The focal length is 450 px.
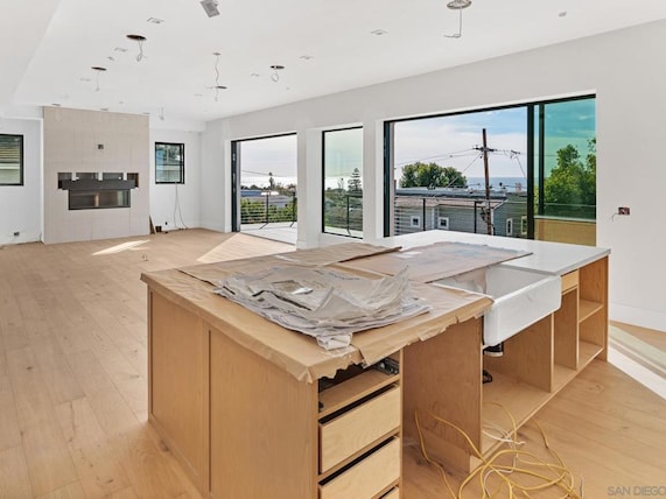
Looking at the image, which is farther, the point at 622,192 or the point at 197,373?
the point at 622,192

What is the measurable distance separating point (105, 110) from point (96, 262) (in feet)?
12.4

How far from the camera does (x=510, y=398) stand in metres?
2.36

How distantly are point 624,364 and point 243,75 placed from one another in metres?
5.30

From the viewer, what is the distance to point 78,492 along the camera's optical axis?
1.79m

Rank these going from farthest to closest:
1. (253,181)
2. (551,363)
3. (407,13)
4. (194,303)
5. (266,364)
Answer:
(253,181) → (407,13) → (551,363) → (194,303) → (266,364)

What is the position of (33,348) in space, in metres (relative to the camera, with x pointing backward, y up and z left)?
(-3.37, -0.75, 2.28)

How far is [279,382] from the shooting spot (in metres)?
1.30

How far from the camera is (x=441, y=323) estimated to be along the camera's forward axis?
151 centimetres

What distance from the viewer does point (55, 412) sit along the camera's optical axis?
7.93ft

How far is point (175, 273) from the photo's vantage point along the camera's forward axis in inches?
82.9

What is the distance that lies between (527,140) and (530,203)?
2.29ft

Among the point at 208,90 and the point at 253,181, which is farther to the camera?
the point at 253,181

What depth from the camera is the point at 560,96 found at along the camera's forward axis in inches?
182

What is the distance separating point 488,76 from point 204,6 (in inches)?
128

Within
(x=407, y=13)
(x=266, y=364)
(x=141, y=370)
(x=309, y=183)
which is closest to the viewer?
(x=266, y=364)

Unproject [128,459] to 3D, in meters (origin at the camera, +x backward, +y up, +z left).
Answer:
(-2.00, -0.95, 0.92)

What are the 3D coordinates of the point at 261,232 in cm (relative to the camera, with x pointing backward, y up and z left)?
(-1024, 39, 163)

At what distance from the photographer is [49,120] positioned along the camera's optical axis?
833 centimetres

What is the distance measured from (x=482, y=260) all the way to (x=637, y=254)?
2.52 meters

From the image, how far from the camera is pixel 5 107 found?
788 centimetres

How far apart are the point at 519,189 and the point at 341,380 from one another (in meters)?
4.39

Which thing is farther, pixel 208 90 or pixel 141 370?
pixel 208 90
